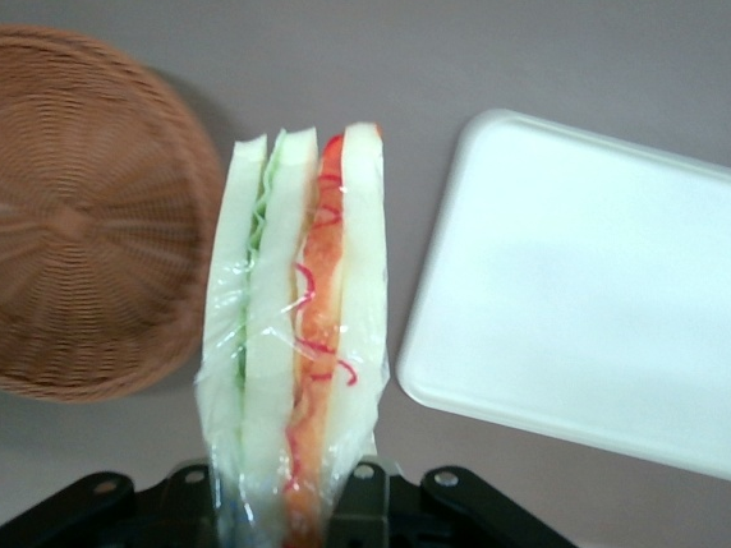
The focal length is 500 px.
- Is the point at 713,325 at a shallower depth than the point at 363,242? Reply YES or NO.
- NO
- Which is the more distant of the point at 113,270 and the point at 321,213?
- The point at 113,270
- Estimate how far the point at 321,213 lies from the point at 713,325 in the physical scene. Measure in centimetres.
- ~45.3 cm
